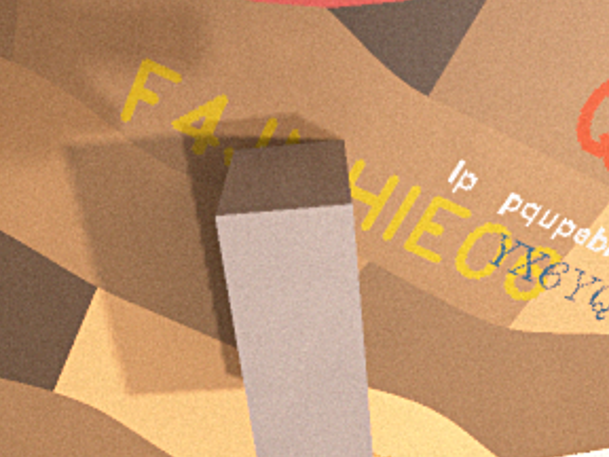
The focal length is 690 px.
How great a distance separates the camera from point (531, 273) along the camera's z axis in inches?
7.03

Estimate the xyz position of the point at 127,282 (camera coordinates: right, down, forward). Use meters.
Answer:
(-0.047, 0.014, 0.181)

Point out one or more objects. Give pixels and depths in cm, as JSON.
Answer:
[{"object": "block", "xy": [299, 312], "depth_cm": 14.1}]

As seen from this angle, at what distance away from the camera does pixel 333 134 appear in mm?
162

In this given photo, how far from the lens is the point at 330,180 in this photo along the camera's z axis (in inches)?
5.55

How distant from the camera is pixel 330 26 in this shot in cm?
15.0

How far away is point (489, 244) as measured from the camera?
17.5cm

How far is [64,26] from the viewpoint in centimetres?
15.0

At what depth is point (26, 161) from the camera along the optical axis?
0.543 ft

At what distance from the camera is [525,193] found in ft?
0.552
